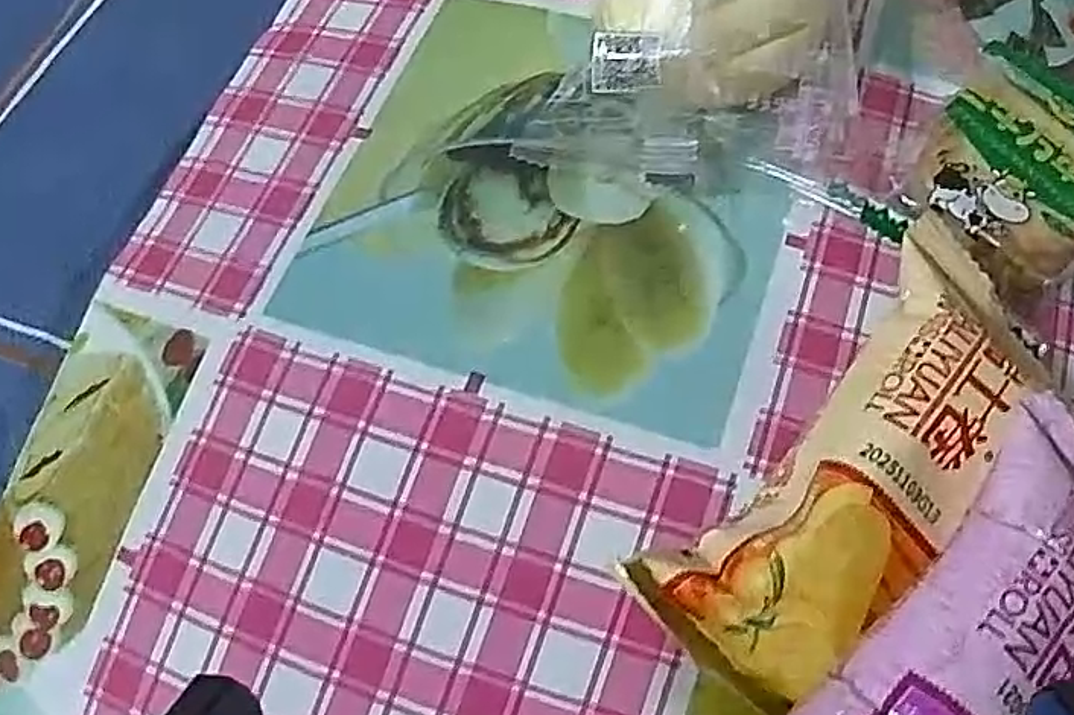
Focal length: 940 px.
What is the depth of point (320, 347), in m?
0.208
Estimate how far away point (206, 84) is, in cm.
24.2
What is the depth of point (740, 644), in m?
0.156
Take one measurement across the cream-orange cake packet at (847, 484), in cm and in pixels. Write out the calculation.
True size ≈ 8.1 cm
Edge pixels: (695, 658), (985, 329)
Apparent size = √((985 − 695)² + (658 − 329)²) = 439 px
